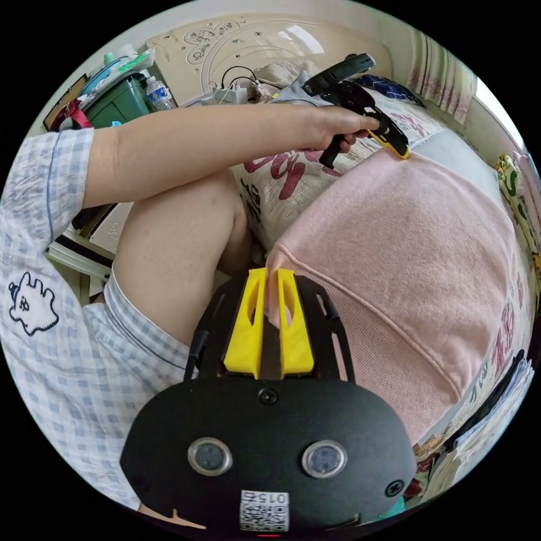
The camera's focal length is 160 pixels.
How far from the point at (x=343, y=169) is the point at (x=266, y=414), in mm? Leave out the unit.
332

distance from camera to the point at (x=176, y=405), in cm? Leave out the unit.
3.9

